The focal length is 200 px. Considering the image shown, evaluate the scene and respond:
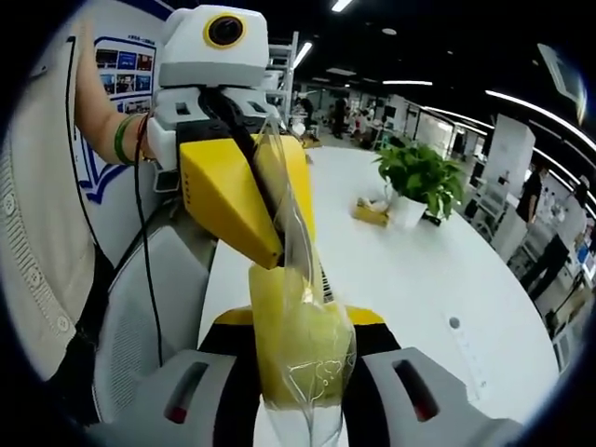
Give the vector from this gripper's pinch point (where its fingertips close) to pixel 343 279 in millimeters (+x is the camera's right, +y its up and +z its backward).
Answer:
(99, -93, -341)

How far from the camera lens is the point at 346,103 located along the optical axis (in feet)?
17.07

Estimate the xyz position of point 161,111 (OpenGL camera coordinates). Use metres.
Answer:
(-0.068, 0.054, -0.068)

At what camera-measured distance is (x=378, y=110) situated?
4977 mm

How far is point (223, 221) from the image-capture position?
0.06 meters

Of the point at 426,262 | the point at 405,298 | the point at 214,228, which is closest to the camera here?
the point at 214,228

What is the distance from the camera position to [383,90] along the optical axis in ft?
15.23

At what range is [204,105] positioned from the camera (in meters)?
0.09

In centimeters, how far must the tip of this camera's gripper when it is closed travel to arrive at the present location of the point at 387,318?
35.2

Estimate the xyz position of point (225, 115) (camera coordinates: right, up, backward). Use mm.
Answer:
(-38, 54, -86)

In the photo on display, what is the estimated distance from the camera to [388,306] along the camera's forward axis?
400 millimetres

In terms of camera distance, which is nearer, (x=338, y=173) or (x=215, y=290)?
(x=215, y=290)

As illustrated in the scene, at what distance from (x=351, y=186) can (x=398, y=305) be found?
0.68m

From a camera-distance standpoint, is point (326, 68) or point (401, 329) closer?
point (401, 329)

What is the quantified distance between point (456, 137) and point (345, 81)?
379.1 centimetres

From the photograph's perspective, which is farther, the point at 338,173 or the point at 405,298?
the point at 338,173

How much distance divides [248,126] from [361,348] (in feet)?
0.35

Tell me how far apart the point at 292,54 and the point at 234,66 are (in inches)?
90.88

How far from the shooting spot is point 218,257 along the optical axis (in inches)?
19.39

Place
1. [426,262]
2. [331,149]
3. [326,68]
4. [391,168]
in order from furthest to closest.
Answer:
[326,68] → [331,149] → [391,168] → [426,262]

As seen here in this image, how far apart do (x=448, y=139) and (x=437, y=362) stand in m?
6.31

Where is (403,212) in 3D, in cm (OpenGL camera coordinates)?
(38.1, 2.8, -64.5)

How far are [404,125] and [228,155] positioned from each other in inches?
257.54

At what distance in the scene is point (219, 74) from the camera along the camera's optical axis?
3.79 inches

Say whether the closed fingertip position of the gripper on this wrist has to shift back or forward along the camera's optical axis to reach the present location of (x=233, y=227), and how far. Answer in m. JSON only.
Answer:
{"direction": "back", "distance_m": 0.069}

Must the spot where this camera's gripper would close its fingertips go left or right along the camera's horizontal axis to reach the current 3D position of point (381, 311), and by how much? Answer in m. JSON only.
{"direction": "right", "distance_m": 0.178}

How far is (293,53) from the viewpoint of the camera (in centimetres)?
159.5
